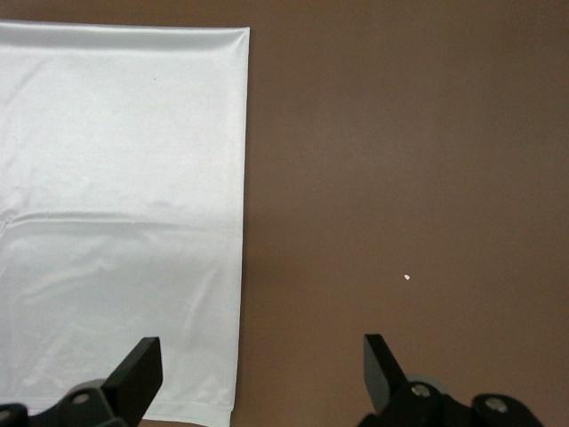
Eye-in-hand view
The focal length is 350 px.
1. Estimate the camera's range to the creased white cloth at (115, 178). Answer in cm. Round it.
About 60 cm.
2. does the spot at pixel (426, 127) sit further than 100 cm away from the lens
no
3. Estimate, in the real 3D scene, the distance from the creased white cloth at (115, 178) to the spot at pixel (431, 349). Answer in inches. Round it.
Best guess: 25 in.
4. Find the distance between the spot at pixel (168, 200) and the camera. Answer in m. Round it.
It's roughly 0.60 m from the lens.
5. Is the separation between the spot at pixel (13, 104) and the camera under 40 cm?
no
